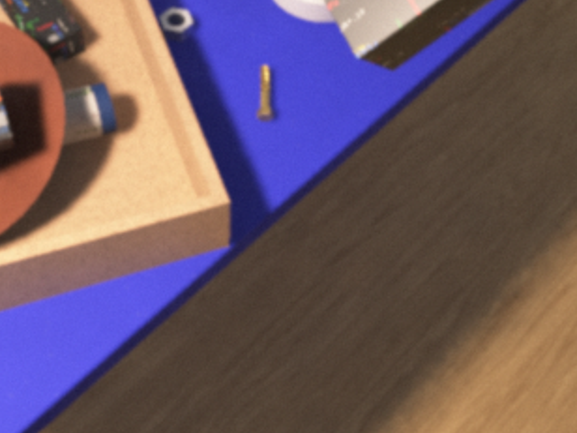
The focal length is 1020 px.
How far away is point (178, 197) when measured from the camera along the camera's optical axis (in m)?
0.995

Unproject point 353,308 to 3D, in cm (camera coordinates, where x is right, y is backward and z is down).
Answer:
(11.4, -181.3, 16.2)

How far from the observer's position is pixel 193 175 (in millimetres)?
977

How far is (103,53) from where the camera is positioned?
1.094 meters

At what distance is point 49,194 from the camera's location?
3.246 feet

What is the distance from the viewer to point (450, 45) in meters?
1.132

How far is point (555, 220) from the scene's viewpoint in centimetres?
194.2

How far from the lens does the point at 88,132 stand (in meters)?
1.001

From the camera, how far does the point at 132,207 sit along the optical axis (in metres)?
0.986

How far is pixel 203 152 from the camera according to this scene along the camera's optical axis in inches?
36.89
